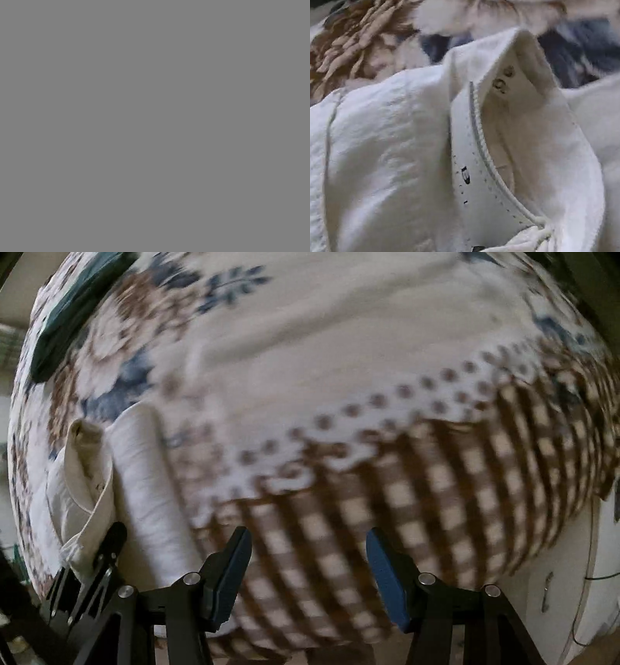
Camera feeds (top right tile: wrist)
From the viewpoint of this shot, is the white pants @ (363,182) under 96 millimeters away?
nope

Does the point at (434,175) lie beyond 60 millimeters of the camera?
yep

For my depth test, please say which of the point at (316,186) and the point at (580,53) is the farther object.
the point at (580,53)

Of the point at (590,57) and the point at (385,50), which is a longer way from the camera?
the point at (385,50)

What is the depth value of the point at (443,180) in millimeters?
approx. 125 millimeters

